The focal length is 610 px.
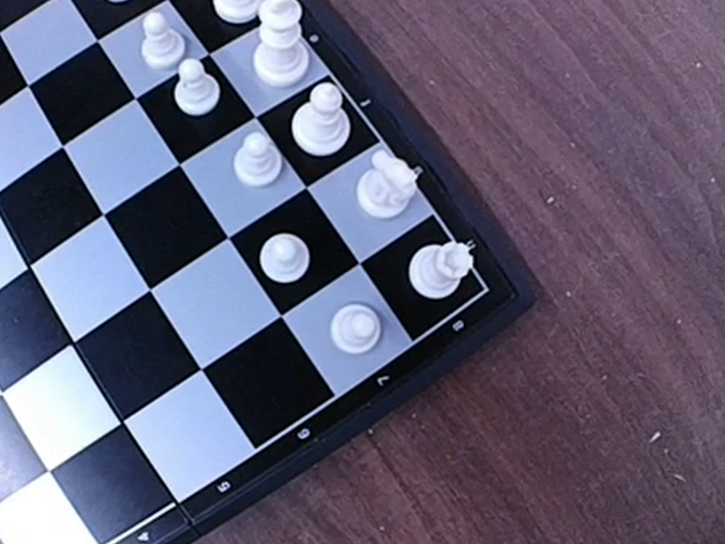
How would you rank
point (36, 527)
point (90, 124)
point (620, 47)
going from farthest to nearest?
point (620, 47) > point (90, 124) > point (36, 527)

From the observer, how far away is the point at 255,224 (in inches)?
7.91

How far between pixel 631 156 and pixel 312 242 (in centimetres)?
14.7

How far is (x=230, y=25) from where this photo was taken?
212mm

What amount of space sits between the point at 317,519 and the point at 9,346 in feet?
0.41

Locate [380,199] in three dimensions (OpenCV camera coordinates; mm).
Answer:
(6, -24, 199)

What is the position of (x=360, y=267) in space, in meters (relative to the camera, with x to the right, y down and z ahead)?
(-0.001, -0.001, 0.203)

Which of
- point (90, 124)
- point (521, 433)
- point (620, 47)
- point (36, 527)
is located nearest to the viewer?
point (36, 527)

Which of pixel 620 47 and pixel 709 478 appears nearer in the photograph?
pixel 709 478

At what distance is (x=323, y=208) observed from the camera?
0.20 meters

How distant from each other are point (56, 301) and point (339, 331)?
0.316 feet

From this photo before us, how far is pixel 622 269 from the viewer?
0.24 meters

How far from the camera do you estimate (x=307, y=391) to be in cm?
19.5

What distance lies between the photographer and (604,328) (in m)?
0.23

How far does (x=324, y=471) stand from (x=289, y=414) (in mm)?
30

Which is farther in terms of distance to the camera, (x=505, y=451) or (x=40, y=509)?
(x=505, y=451)

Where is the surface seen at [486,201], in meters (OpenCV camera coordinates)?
(0.048, -0.027, 0.232)

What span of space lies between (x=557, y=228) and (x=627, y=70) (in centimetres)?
9.0

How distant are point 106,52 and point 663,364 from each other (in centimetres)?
25.3

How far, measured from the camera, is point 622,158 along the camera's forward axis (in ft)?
0.81

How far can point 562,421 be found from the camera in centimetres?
22.3

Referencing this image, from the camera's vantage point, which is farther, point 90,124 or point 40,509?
point 90,124

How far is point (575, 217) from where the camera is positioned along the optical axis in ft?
0.78
